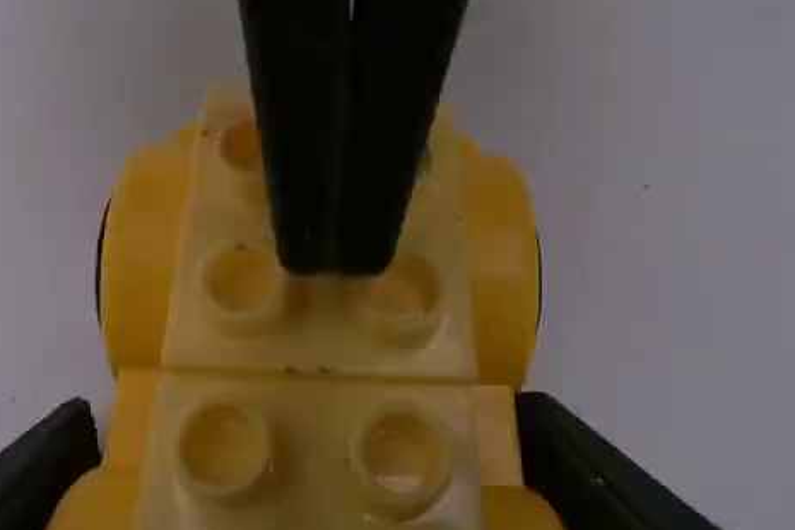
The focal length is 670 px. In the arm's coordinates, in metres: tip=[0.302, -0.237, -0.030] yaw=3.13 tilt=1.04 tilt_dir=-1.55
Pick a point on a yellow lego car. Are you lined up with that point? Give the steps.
Yellow lego car: at (310, 347)
Where the gripper would land if lowered vertically: (307, 433)
Gap right in the picture ≈ 0.002 m
Gap up in the picture ≈ -0.001 m
Picture right, in the arm's axes = (cos(yaw), sin(yaw)) = (cos(3.13), sin(3.13)) = (-1.000, 0.012)
Picture up, in the arm's axes = (-sin(yaw), cos(yaw)) = (-0.012, -1.000)
Move = gap right * picture right + gap up * picture up = 0.002 * (-1.000, 0.012) + (-0.001) * (-0.012, -1.000) = (-0.002, 0.001) m
Goal = tip + move = (0.302, -0.237) + (-0.002, 0.001) = (0.300, -0.236) m
Distance to move = sqrt((-0.002)^2 + 0.001^2) = 0.002 m
Lined up (within 0.02 m)? 0.002 < 0.02, so yes
